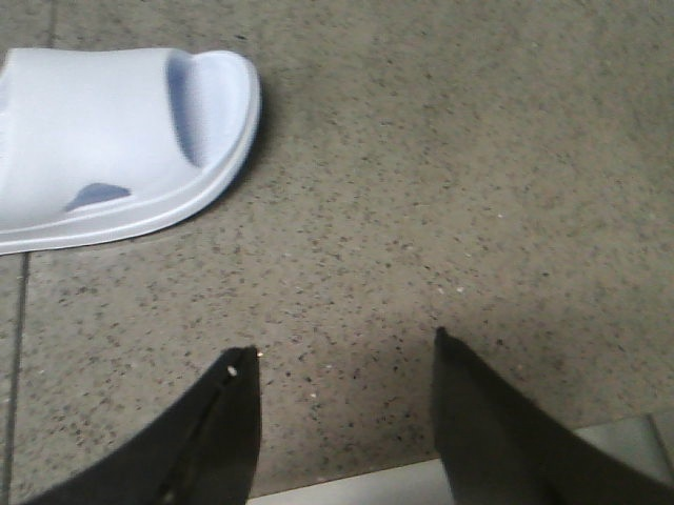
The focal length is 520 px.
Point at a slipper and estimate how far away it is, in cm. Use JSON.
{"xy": [122, 141], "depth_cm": 25.4}
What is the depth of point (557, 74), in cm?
32.5
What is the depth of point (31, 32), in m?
0.34
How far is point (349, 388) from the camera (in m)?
0.24
